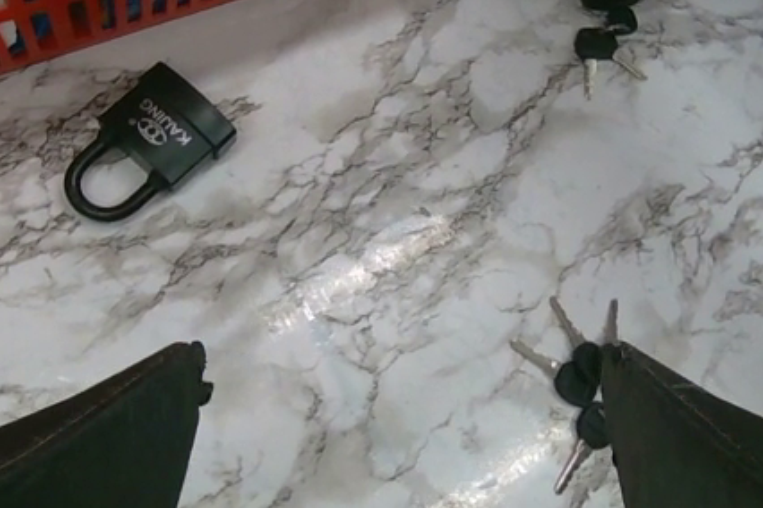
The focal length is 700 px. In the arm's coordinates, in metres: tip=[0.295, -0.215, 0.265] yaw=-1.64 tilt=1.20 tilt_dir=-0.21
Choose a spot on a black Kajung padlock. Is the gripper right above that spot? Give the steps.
Black Kajung padlock: pixel (165, 126)
Going straight down, the gripper lands at: (260, 440)
Offset right in the picture ≈ -0.064 m
Offset up in the picture ≈ 0.158 m
Picture right, in the arm's axes = (cos(yaw), sin(yaw)) = (cos(-1.64), sin(-1.64)) = (-0.069, -0.998)
Picture up, in the arm's axes = (-sin(yaw), cos(yaw)) = (0.998, -0.069)
Move = offset right × picture right + offset up × picture up = -0.064 × (-0.069, -0.998) + 0.158 × (0.998, -0.069) = (0.162, 0.053) m
Target = tip + move = (0.295, -0.215) + (0.162, 0.053) = (0.457, -0.162) m
Distance to move = √(0.162² + 0.053²) = 0.170 m
Lined up (within 0.02 m)? 0.170 ≥ 0.02, so no
